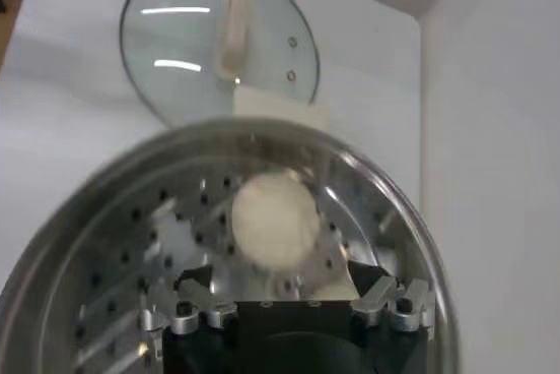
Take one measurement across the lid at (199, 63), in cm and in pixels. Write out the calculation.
Actual size ~ 28.0 cm
Endpoints: (124, 63), (318, 63)
Apparent size = 318 - 124 = 194 px
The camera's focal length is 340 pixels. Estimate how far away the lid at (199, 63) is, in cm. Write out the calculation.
Distance from the camera = focal length * actual size / apparent size = 340 * 28.0 / 194 = 49.1 cm
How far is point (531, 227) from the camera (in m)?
0.385
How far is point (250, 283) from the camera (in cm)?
27.9
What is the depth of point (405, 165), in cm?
53.4
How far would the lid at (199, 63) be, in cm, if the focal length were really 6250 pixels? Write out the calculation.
Distance from the camera = focal length * actual size / apparent size = 6250 * 28.0 / 194 = 902.1 cm
